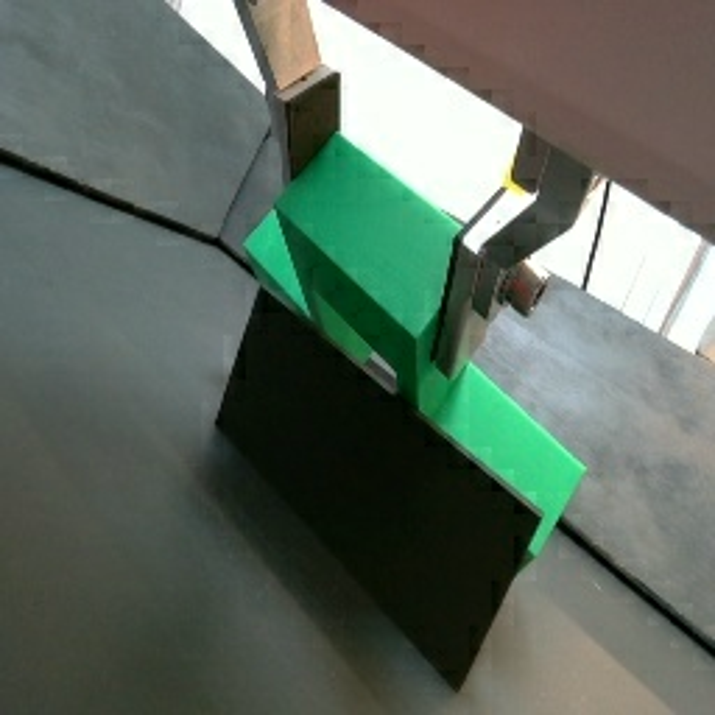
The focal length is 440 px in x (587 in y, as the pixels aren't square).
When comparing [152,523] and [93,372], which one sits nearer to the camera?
[152,523]

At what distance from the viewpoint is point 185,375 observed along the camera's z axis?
20.6 cm

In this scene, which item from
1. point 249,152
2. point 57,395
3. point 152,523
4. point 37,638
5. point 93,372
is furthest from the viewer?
point 249,152

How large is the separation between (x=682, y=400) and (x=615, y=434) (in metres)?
0.069

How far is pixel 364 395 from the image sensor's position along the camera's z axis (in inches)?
6.00

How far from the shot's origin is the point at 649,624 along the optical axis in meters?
0.267

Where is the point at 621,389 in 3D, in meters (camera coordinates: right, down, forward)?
(0.239, 0.019, 0.381)

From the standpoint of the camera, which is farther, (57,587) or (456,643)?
(456,643)

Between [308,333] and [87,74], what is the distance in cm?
36.0

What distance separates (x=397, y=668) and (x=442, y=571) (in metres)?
0.025

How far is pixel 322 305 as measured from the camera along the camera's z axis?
16.7cm

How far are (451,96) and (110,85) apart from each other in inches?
16.46

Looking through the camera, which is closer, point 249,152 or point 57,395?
point 57,395

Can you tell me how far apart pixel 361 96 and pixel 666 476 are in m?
0.540

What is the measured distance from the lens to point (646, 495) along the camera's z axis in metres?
0.333

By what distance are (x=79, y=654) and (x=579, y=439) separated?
0.367 meters

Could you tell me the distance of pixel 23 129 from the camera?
0.332m

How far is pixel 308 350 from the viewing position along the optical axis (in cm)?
16.4

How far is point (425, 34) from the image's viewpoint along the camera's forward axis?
0.233ft

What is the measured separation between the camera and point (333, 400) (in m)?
0.158

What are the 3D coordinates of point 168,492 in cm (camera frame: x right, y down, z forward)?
(-5.6, 3.1, 13.6)

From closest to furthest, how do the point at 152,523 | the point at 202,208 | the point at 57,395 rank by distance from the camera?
1. the point at 152,523
2. the point at 57,395
3. the point at 202,208

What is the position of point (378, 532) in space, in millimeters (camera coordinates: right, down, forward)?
(10, 43, 148)
